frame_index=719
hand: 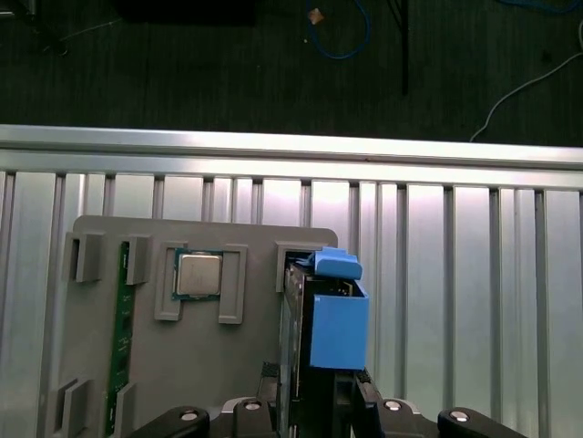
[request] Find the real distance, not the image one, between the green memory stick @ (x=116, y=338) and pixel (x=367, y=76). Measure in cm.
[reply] roughly 111.5 cm
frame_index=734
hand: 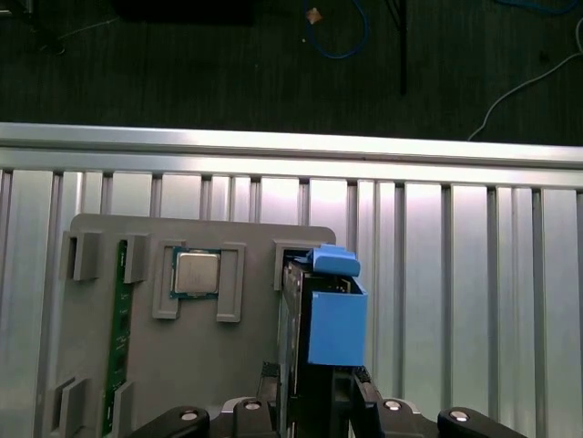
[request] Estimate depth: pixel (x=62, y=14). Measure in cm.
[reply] roughly 111.8 cm
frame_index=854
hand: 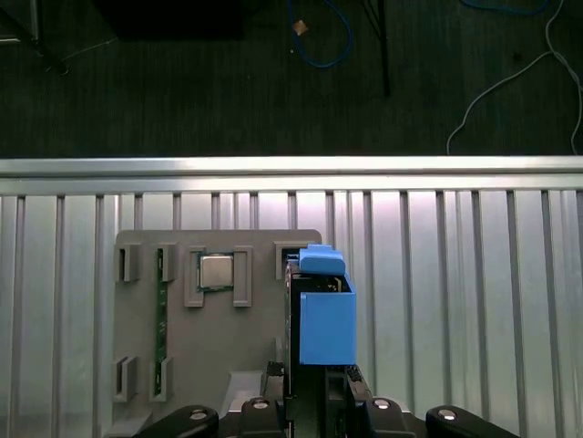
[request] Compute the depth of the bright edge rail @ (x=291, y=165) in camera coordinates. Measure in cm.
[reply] roughly 37.8 cm
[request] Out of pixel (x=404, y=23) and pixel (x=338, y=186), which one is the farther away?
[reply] pixel (x=404, y=23)
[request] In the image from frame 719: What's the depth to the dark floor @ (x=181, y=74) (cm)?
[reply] roughly 112.2 cm
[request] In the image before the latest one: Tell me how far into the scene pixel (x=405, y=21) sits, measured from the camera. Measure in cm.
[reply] roughly 106.3 cm
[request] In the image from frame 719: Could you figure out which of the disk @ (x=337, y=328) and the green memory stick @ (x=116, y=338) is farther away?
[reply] the green memory stick
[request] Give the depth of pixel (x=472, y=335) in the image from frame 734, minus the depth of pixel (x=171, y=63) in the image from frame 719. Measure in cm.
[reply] -83.4 cm
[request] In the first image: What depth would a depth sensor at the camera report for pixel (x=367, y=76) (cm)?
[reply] roughly 114.7 cm
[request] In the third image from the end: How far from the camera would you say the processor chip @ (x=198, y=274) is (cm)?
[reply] roughly 26.6 cm
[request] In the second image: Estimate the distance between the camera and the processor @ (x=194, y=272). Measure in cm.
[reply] roughly 26.5 cm
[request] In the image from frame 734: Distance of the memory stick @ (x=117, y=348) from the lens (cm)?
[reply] roughly 25.2 cm
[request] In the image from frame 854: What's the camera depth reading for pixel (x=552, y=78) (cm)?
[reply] roughly 127.8 cm
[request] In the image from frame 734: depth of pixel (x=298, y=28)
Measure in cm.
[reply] roughly 114.8 cm
